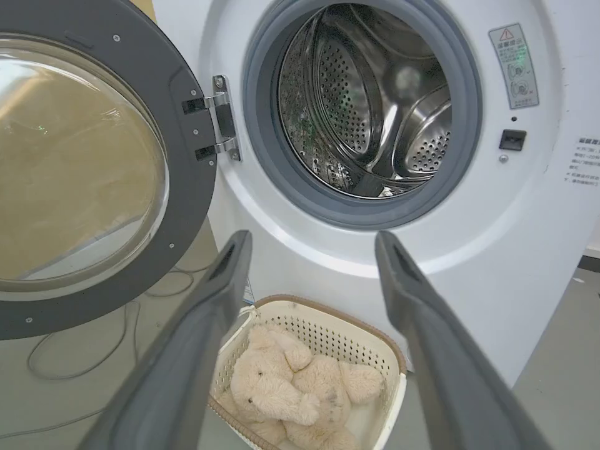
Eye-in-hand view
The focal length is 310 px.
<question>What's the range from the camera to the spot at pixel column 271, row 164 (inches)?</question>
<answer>Somewhere near 20.2 in.</answer>
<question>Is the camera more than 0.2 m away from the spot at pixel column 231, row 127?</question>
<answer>yep</answer>
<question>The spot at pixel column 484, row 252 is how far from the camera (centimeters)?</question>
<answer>About 37.8 cm.</answer>
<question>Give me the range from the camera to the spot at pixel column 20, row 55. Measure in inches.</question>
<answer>Depth: 12.0 in.</answer>
